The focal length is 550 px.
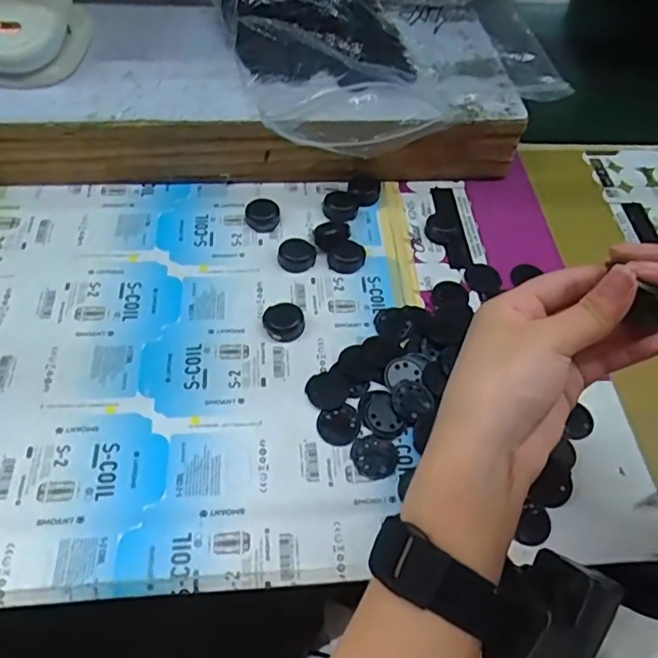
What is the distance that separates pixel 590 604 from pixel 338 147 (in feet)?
1.17

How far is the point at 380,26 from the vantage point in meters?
0.53

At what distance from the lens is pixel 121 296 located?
430 millimetres

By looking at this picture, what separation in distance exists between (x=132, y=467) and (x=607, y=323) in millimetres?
287

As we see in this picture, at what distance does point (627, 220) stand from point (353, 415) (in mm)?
335

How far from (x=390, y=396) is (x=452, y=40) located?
1.286 ft

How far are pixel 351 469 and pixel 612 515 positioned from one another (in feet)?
0.56

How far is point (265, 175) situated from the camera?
0.51 meters

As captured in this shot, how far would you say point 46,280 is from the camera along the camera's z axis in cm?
43.3

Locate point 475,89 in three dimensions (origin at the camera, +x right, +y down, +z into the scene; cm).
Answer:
(13.0, -21.3, 49.2)

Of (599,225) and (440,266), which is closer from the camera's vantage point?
(440,266)

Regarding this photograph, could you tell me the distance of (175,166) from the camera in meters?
0.49

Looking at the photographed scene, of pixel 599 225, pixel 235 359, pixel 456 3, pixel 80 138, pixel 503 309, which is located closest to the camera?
pixel 503 309

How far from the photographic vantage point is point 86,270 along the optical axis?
44.1cm

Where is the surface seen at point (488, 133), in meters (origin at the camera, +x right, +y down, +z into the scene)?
(0.140, -0.171, 0.483)

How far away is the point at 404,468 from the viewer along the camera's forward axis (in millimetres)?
365

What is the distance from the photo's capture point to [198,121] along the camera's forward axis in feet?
1.50

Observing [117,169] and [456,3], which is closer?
[117,169]

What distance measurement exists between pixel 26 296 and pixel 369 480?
0.29 m

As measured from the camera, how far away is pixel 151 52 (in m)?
0.51

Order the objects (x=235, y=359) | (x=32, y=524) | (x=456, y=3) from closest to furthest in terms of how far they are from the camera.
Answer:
(x=32, y=524), (x=235, y=359), (x=456, y=3)

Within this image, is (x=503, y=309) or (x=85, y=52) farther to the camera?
(x=85, y=52)

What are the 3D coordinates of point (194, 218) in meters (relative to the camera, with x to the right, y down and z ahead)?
(-0.117, -0.096, 0.482)
